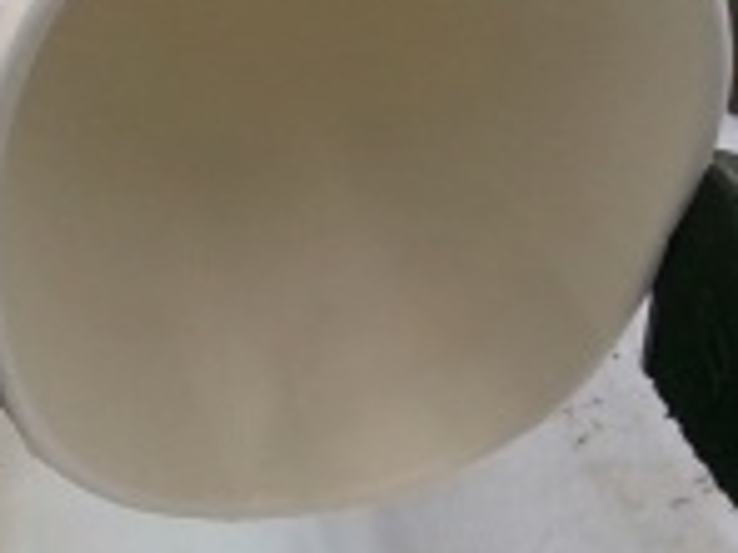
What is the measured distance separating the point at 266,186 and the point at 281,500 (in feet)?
0.136

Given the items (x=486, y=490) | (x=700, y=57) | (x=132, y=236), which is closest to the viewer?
(x=700, y=57)

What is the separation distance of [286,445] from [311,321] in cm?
1.7

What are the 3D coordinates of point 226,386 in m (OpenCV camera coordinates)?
(-0.017, 0.013, 0.125)

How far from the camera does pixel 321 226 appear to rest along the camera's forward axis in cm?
13.9

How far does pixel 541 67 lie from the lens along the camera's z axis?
117 millimetres

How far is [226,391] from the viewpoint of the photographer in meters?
0.125

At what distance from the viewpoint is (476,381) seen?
0.433 ft

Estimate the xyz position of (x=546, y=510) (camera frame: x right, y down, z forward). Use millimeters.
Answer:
(38, 52, 245)

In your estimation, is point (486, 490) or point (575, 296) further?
point (486, 490)

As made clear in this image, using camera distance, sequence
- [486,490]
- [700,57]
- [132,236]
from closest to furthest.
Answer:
[700,57] < [132,236] < [486,490]

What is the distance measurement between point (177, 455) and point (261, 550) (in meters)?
0.139

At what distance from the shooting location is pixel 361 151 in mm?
140

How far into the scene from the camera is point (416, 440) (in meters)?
0.130

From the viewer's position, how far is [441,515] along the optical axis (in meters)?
0.248

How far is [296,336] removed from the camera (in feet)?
0.438

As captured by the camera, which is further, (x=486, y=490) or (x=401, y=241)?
(x=486, y=490)

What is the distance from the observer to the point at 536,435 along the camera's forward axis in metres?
0.264

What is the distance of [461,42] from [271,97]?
29mm

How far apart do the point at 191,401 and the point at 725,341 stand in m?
0.055

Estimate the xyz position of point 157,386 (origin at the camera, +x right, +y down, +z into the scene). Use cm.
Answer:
(-2.3, 1.2, 11.6)

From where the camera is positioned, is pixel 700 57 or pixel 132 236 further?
pixel 132 236
